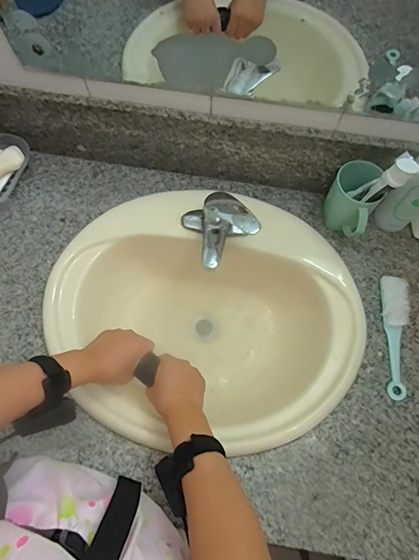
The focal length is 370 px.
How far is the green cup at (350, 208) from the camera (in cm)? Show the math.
Edges: (371, 162), (338, 231)
Actual size across the line of sight ≈ 13.6 cm
Size in the image = √((371 − 338)² + (231 − 162)²) = 76 px
Depth = focal length × actual size / size in the image = 370 × 13.6 / 76 = 66.2 cm
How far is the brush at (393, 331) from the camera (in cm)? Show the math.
Edges: (393, 276), (401, 400)
Actual size across the line of sight ≈ 20.8 cm
Size in the image = √((401 − 393)² + (400 − 276)²) = 124 px
Depth = focal length × actual size / size in the image = 370 × 20.8 / 124 = 62.1 cm
